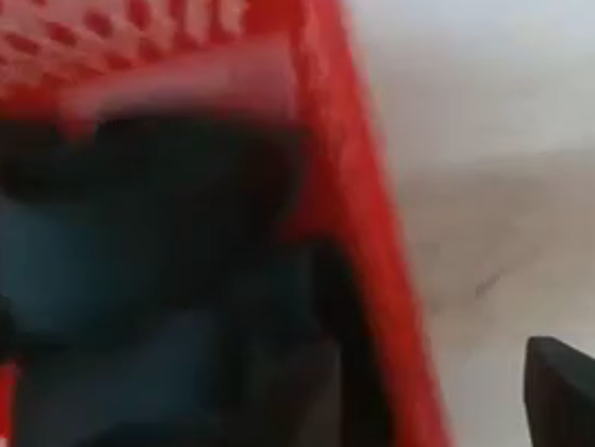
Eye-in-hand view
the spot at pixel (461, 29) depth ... 14.9 cm
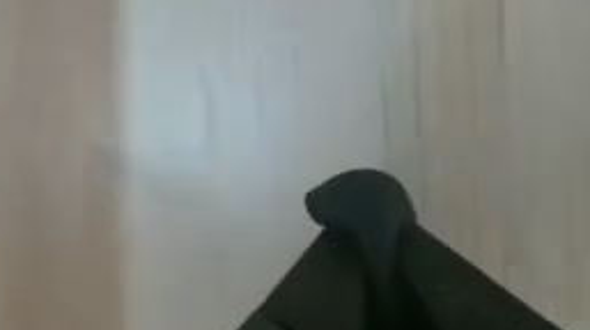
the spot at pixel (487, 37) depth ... 12.0 cm
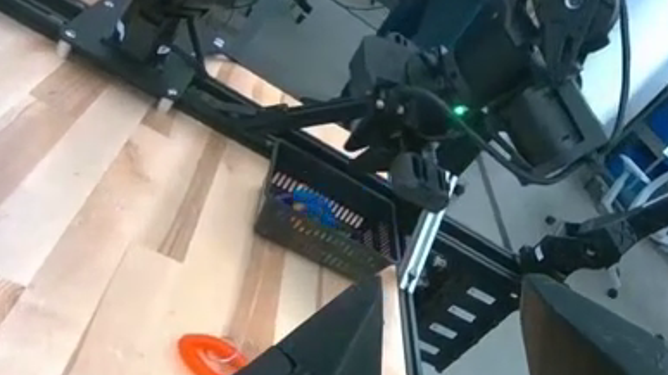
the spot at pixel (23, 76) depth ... 54.9 cm
